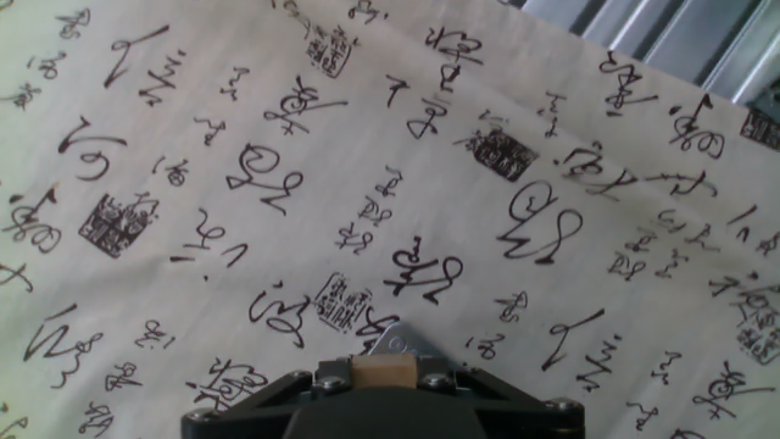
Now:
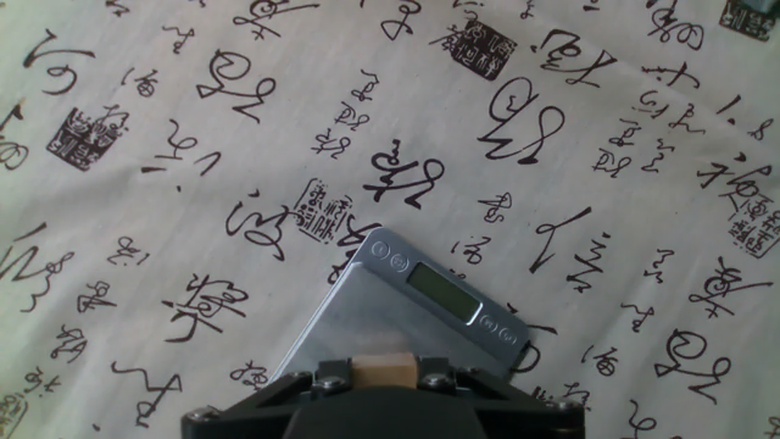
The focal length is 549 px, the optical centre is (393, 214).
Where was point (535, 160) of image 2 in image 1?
[552, 260]
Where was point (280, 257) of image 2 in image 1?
[300, 345]
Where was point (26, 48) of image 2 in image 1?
[61, 134]
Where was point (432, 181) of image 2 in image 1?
[450, 279]
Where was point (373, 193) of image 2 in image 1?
[393, 288]
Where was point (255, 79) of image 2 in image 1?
[283, 173]
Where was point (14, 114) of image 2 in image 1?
[48, 197]
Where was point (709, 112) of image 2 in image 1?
[725, 230]
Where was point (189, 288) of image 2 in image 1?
[212, 371]
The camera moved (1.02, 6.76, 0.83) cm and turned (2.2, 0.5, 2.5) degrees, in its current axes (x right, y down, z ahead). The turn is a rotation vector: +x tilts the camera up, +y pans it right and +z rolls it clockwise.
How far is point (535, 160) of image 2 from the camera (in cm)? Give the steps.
Same point in image 1: (552, 260)
Lens distortion: small
Without the rotation = (552, 260) rotated by (-2.2, -0.5, -2.5) degrees = (550, 274)
Shift in y = 274 − 160 = 114 px
Pixels from centre = 274 − 214 = 60 px
Depth = (focal length × move down − pixels from centre × move ahead) / shift = (549 × 6.76 − 60 × 0.83) / 114 = (3711.24 − 49.8) / 114 = 3661.44 / 114 = 32.1 cm
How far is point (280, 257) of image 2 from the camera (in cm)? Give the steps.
Same point in image 1: (300, 345)
Lens distortion: small
Without the rotation = (300, 345) rotated by (-2.2, -0.5, -2.5) degrees = (300, 372)
Shift in y = 372 − 257 = 115 px
Pixels from centre = 372 − 214 = 158 px
Depth = (focal length × move down − pixels from centre × move ahead) / shift = (549 × 6.76 − 158 × 0.83) / 115 = (3711.24 − 131.14) / 115 = 3580.1 / 115 = 31.1 cm
